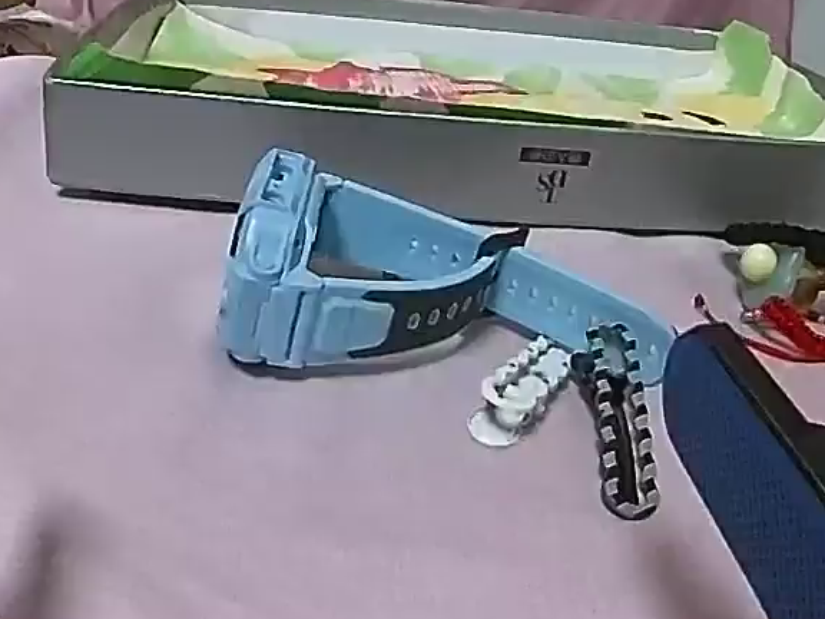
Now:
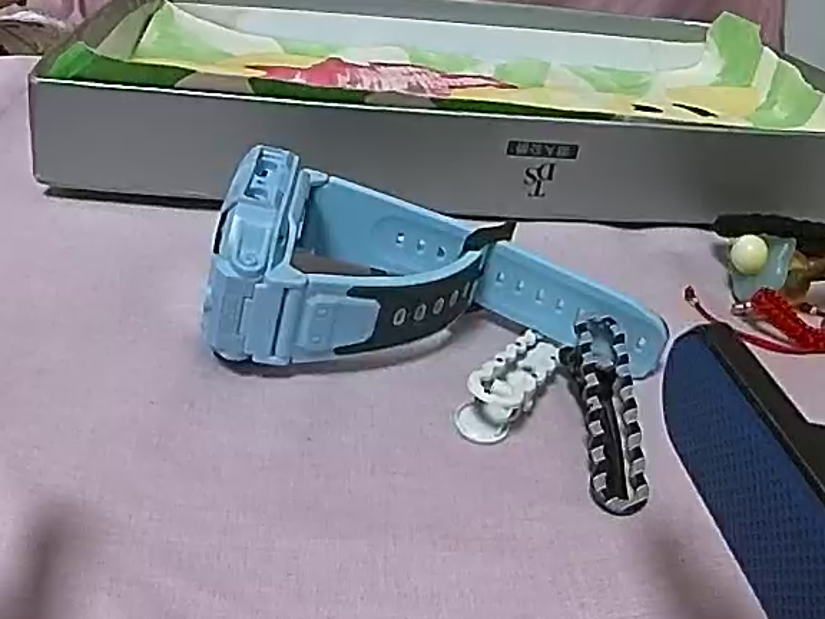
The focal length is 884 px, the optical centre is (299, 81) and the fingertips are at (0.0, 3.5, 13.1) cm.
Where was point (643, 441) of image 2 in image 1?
[653, 447]
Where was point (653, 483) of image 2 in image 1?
[662, 488]
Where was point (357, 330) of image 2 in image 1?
[371, 334]
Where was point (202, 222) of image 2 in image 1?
[217, 225]
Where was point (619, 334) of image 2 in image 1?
[630, 341]
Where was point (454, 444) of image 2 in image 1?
[467, 449]
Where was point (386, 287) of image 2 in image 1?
[400, 291]
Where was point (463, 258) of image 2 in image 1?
[476, 264]
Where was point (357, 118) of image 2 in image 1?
[370, 122]
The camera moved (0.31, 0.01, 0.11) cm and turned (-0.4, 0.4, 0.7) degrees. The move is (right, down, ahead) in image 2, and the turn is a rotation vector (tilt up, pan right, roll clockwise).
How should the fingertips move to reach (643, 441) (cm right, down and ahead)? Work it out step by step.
Same point in image 1: (653, 447)
Lens distortion: too large to triangulate
Depth ≈ 17.1 cm
Right of the camera ≈ 7.5 cm
Down from the camera ≈ 7.9 cm
Offset = (right, down, depth) − fingertips = (7.5, 7.9, 17.1) − (0.0, 3.5, 13.1) = (7.5, 4.4, 4.0) cm
Between the fingers? no
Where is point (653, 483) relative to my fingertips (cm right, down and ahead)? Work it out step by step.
Same point in image 1: (662, 488)
Lens distortion: too large to triangulate
Depth ≈ 15.8 cm
Right of the camera ≈ 7.3 cm
Down from the camera ≈ 8.3 cm
Offset = (right, down, depth) − fingertips = (7.3, 8.3, 15.8) − (0.0, 3.5, 13.1) = (7.3, 4.8, 2.7) cm
Between the fingers? no
